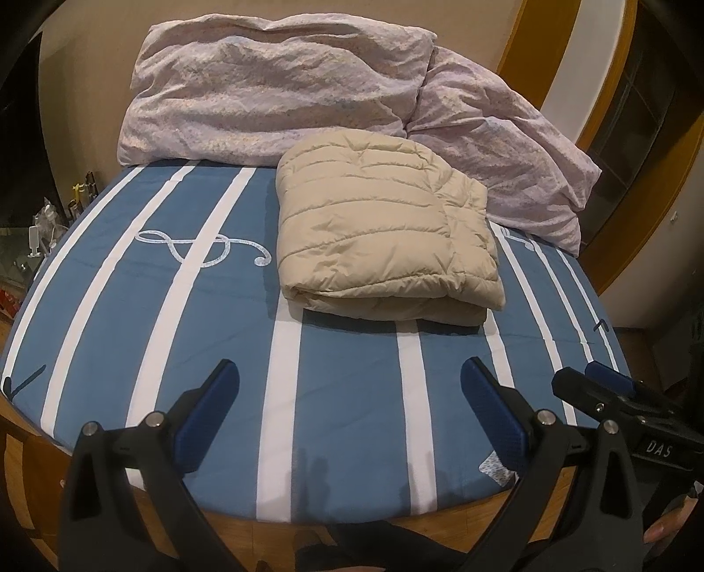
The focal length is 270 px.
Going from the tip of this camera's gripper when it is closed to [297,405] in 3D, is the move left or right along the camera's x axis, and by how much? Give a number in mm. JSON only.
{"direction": "left", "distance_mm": 47}

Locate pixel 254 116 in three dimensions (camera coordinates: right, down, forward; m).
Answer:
(-0.179, -0.314, 0.404)

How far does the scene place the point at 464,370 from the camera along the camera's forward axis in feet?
0.352

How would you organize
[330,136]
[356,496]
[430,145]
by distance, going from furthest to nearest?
[430,145] → [330,136] → [356,496]

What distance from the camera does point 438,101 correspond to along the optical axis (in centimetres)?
41.9

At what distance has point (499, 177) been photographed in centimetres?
47.8

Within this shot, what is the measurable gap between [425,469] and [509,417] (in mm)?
184

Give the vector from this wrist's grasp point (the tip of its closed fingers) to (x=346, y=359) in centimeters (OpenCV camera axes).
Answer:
(-0.5, 3.7, 13.1)

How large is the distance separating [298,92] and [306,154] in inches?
6.62

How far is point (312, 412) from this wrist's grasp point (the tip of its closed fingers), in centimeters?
12.2

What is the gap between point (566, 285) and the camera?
474 millimetres

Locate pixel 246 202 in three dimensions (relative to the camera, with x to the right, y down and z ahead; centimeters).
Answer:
(-16.2, -13.2, 38.5)

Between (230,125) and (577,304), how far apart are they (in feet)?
2.641

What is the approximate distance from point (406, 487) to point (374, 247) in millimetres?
223

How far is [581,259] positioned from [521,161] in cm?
50.7

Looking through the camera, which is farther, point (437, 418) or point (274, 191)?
point (274, 191)

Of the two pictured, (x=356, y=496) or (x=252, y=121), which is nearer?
(x=356, y=496)

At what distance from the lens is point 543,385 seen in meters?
0.288

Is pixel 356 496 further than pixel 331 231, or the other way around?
pixel 331 231

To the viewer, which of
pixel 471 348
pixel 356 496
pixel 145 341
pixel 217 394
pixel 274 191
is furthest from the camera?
pixel 274 191

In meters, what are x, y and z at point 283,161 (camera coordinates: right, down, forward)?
(-0.104, -0.194, 0.377)

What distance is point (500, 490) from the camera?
190 mm

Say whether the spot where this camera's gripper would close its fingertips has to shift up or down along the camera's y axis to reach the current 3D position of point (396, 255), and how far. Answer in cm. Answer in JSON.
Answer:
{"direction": "up", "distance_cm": 6.3}

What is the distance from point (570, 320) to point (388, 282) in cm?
42.7

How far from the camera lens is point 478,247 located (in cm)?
28.1

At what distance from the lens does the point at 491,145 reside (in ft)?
1.440

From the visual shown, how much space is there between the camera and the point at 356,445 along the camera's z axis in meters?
0.208
